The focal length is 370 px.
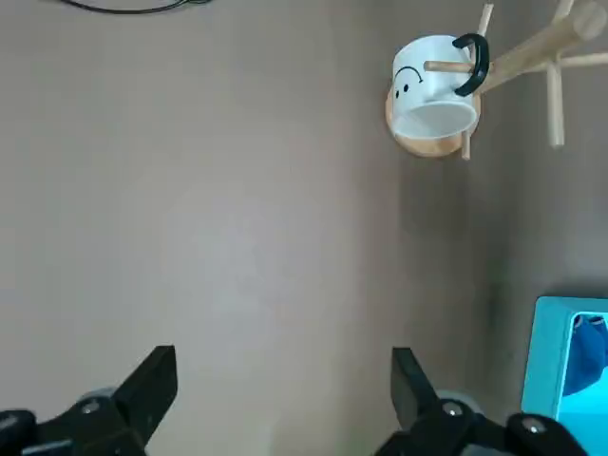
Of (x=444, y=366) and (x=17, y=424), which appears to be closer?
(x=17, y=424)

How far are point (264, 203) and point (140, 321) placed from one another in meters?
0.306

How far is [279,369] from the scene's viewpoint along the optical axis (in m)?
0.662

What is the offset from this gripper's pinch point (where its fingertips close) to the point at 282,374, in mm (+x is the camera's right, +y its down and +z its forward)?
(-33, 205, 508)

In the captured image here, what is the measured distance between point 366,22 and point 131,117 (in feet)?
1.338

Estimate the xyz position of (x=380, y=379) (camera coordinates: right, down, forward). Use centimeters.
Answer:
(13.6, 26.5, 66.6)

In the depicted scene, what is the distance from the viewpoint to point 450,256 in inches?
24.97

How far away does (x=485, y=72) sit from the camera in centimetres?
36.9

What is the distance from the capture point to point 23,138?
60.4cm

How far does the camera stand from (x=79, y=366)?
662mm

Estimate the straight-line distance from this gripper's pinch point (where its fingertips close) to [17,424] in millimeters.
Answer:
91

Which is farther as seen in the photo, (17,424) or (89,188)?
(89,188)

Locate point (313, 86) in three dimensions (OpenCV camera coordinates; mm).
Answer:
(13, -236, 594)

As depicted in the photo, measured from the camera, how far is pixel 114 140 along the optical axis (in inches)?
23.84

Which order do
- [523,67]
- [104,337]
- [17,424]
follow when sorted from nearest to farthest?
[17,424]
[523,67]
[104,337]

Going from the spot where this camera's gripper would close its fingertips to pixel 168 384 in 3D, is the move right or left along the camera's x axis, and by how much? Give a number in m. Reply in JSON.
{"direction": "left", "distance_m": 0.042}

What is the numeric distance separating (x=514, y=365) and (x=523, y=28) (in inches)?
22.54

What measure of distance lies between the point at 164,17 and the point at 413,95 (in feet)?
1.399

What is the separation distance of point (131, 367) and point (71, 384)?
11.7 cm

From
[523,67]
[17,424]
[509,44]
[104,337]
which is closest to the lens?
[17,424]

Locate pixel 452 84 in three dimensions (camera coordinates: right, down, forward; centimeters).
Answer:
(15.8, -16.0, 39.3)

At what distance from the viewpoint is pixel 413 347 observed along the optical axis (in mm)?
657

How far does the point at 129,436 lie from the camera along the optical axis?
0.263 feet

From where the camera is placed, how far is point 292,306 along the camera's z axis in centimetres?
64.6

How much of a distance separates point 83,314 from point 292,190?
0.431m

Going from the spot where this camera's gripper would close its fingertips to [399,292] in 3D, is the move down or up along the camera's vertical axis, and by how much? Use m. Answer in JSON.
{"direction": "down", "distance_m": 0.052}

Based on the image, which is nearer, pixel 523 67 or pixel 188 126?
pixel 523 67
